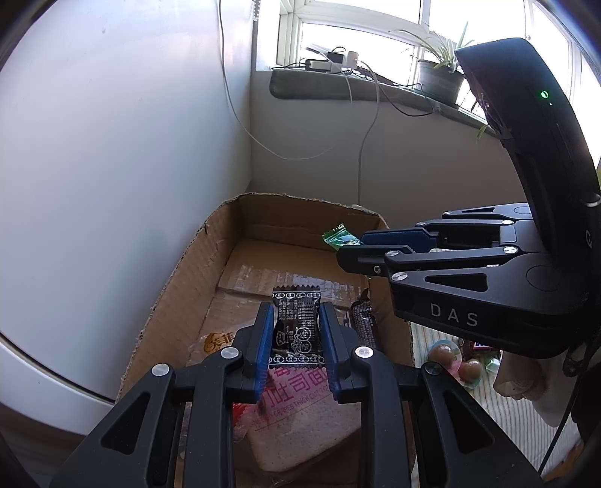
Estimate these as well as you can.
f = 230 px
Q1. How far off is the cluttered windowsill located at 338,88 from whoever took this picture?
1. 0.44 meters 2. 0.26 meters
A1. 1. 0.44 meters

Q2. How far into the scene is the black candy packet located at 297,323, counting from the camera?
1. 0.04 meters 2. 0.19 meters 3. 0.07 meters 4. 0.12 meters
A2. 4. 0.12 meters

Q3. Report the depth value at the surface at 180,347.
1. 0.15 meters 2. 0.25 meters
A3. 1. 0.15 meters

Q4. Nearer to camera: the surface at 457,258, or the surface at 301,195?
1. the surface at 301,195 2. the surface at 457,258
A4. 2. the surface at 457,258

